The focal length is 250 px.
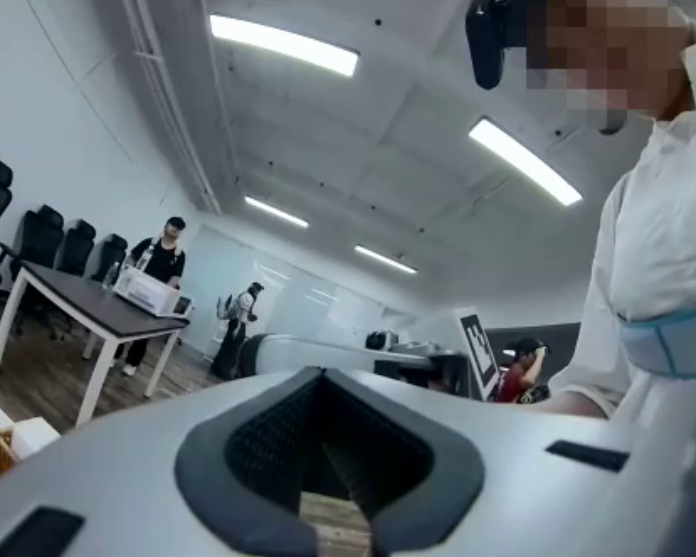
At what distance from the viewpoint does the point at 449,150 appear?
2858 mm

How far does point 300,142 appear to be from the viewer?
3.545 m

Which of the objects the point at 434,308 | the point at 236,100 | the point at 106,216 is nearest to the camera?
the point at 106,216

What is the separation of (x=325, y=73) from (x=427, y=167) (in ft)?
5.987

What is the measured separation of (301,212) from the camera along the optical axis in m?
5.414

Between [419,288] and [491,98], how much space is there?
4.289 m

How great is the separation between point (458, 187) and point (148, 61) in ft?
13.319

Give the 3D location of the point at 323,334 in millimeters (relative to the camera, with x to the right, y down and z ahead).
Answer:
(-473, 1108, 5009)

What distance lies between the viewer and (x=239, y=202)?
4.988 meters

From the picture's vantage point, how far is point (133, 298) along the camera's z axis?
1506mm

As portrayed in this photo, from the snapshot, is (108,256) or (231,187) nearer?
(108,256)

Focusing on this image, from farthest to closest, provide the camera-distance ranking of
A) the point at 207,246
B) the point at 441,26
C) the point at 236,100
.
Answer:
the point at 207,246
the point at 236,100
the point at 441,26

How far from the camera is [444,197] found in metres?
3.754

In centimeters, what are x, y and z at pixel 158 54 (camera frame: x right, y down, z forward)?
(-163.0, -194.4, 135.8)

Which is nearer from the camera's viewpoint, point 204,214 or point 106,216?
point 106,216

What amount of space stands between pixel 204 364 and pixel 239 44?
15.042 ft

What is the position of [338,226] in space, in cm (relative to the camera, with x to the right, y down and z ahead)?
(-19.7, -115.2, 553.0)

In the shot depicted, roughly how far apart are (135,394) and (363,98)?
3794 millimetres

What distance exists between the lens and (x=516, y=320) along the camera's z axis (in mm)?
3431

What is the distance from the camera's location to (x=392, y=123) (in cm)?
275.5

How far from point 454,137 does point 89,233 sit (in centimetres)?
444.5

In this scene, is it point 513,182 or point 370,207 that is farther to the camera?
point 370,207

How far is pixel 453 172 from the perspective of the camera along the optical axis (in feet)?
10.471
